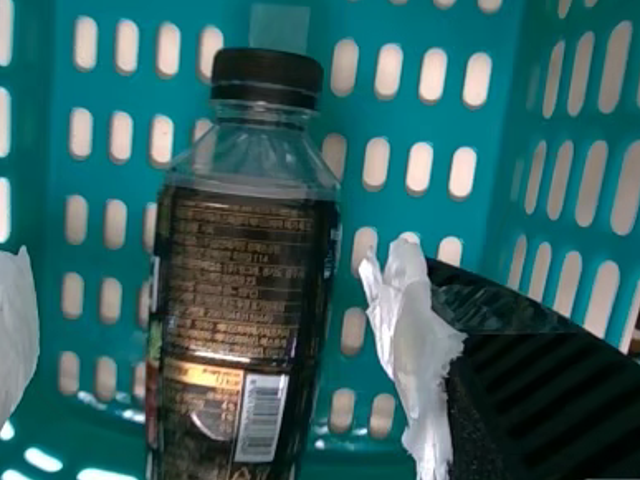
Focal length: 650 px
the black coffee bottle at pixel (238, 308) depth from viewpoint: 20.8 centimeters
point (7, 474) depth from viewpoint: 24.3 centimeters
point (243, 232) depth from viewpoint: 20.5 centimeters
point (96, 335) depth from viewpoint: 28.2 centimeters
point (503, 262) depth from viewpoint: 26.5 centimeters
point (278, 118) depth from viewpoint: 22.1 centimeters
